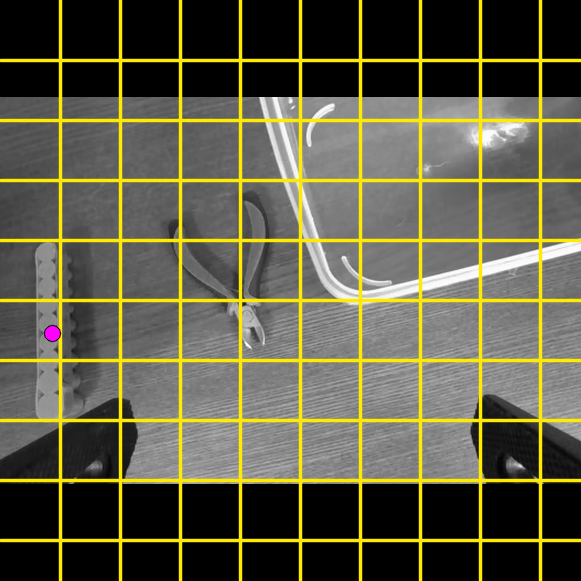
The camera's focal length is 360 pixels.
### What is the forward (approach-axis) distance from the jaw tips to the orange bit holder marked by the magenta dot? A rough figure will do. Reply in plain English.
5 inches.

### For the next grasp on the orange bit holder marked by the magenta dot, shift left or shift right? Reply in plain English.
left

